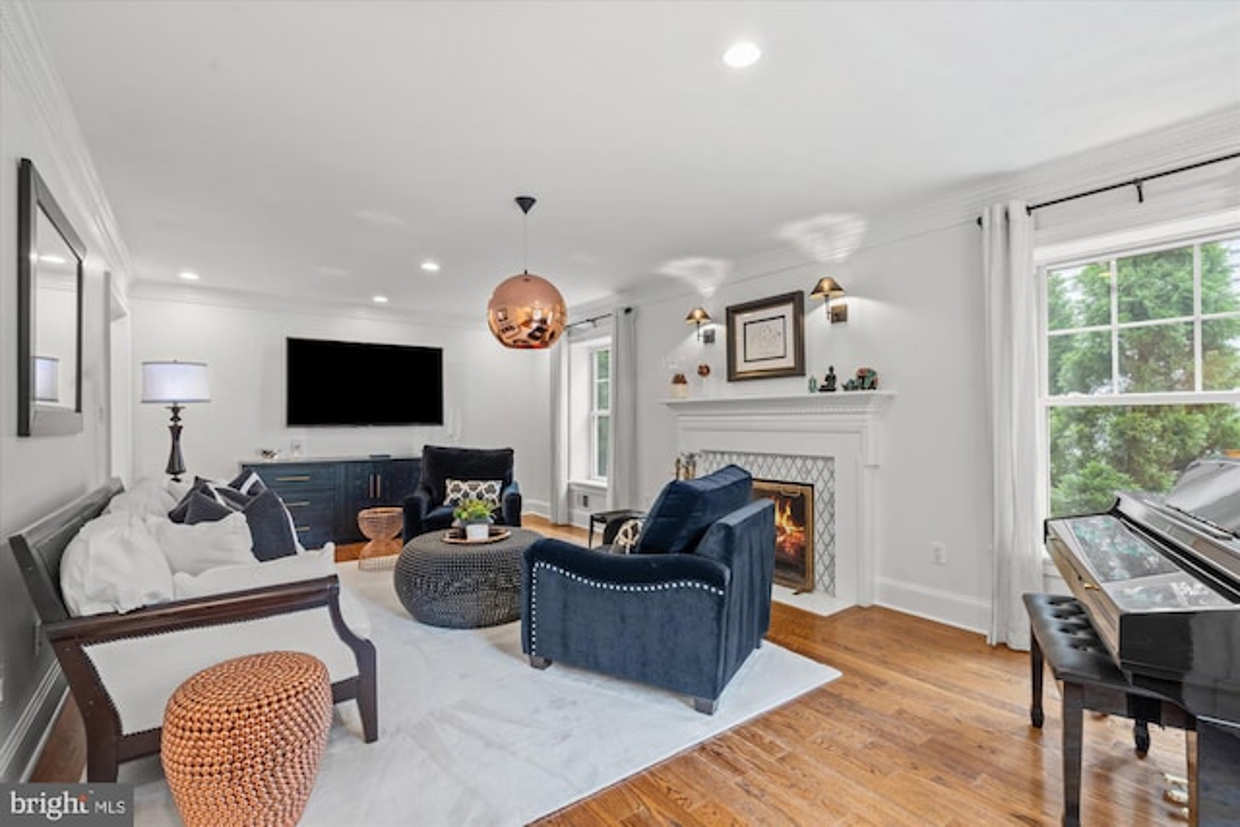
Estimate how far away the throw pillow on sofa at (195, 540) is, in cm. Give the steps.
Edges: (158, 546), (252, 540)
Physical span ~ 33.0 cm
Span in the image = sqrt((252 - 158)**2 + (546 - 540)**2) = 94 px
Focal length ~ 620 px
Distance = focal length * physical span / span in the image = 620 * 33.0 / 94 = 217.7 cm
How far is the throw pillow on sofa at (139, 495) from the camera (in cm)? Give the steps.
Edges: (101, 515), (186, 485)
Physical span ~ 42.4 cm
Span in the image = sqrt((186 - 101)**2 + (515 - 485)**2) = 90 px
Distance = focal length * physical span / span in the image = 620 * 42.4 / 90 = 292.1 cm
